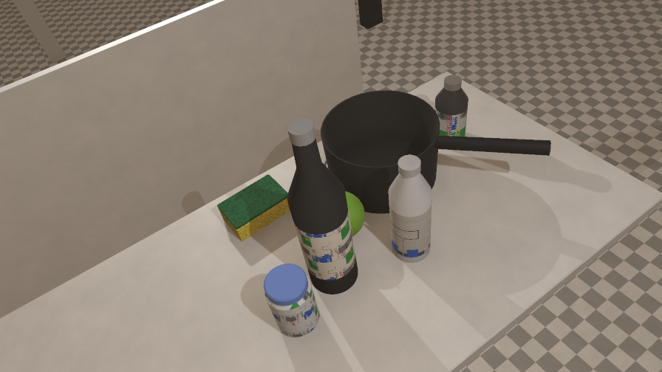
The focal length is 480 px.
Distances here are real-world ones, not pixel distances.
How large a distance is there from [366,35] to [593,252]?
225.1 centimetres

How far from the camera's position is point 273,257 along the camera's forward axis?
2.605 ft

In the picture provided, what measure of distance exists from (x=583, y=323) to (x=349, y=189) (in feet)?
3.432

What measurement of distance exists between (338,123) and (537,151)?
0.349 meters

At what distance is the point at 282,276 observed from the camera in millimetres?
643

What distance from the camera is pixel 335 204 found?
601 mm

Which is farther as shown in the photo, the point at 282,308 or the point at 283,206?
the point at 283,206

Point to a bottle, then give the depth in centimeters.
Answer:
(320,215), 59.7 centimeters

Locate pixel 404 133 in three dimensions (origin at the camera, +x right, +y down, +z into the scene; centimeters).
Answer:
(14.2, -10.1, 92.8)

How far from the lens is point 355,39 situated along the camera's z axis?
1.359 meters

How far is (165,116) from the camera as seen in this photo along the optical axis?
45.52 inches

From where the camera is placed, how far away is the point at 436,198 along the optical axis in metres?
0.836

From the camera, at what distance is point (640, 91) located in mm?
2118

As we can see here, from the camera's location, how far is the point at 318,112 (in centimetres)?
143.5

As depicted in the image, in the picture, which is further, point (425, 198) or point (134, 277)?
point (134, 277)

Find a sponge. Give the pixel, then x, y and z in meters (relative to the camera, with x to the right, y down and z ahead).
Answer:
(254, 207), at (-0.131, 0.036, 0.823)

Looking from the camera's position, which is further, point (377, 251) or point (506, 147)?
point (377, 251)

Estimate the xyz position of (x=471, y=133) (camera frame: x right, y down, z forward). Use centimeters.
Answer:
(27.3, -10.3, 93.6)

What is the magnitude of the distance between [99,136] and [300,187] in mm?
708
